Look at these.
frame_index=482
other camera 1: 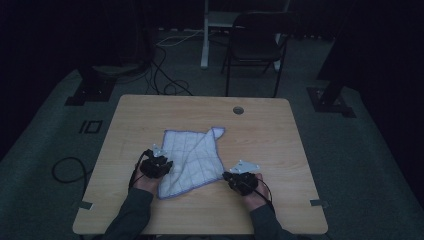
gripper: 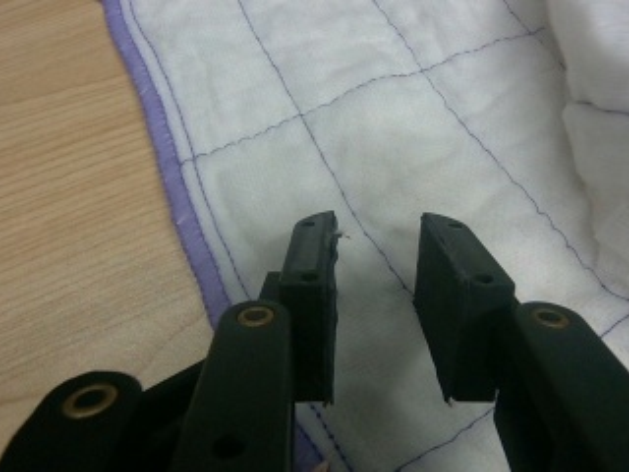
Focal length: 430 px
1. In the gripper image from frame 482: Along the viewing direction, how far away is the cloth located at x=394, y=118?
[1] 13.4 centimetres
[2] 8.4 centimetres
1
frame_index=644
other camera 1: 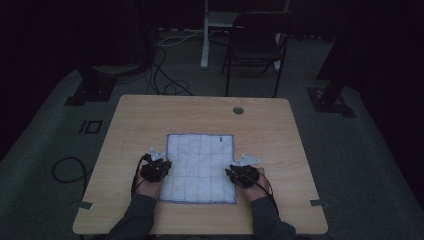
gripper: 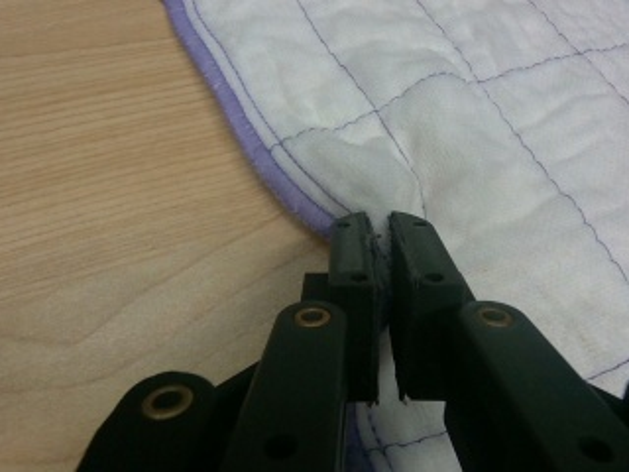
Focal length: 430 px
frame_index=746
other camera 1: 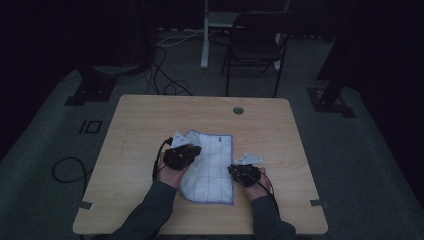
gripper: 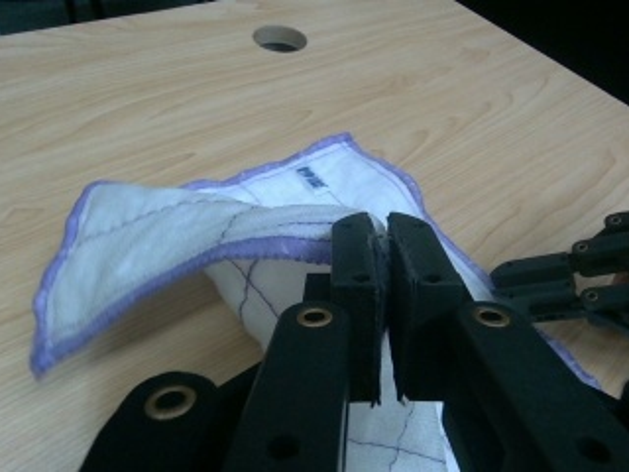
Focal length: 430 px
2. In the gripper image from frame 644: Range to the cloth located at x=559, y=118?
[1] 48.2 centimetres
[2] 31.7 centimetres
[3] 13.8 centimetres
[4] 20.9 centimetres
3
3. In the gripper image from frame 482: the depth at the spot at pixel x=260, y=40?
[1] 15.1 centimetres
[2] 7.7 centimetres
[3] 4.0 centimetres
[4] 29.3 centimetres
1
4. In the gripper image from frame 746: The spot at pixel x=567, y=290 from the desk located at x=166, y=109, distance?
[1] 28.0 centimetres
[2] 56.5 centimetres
1
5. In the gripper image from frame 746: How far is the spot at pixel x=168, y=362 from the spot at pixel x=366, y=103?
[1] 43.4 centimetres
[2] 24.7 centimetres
2
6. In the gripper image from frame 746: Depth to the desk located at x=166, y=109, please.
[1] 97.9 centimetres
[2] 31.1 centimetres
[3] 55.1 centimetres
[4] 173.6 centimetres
2
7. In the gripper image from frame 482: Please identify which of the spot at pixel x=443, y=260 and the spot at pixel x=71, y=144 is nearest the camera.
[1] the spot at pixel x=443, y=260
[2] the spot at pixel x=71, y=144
1
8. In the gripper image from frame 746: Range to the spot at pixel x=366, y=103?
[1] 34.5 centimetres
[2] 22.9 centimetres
1
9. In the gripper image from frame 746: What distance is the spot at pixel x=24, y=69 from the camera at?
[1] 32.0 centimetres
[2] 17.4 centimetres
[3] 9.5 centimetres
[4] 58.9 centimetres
1
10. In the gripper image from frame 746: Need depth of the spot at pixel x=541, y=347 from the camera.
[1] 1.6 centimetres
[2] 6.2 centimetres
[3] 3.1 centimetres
2
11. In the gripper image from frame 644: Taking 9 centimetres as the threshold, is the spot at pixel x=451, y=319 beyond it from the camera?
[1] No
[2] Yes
1
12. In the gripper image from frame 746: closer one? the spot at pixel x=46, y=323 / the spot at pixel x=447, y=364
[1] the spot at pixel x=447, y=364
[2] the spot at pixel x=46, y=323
1
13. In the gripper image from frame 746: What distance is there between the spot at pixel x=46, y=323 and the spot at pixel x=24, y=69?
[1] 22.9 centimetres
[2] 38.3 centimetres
1
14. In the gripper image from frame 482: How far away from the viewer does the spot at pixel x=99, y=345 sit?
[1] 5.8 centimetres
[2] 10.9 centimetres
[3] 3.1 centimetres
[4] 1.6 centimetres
2
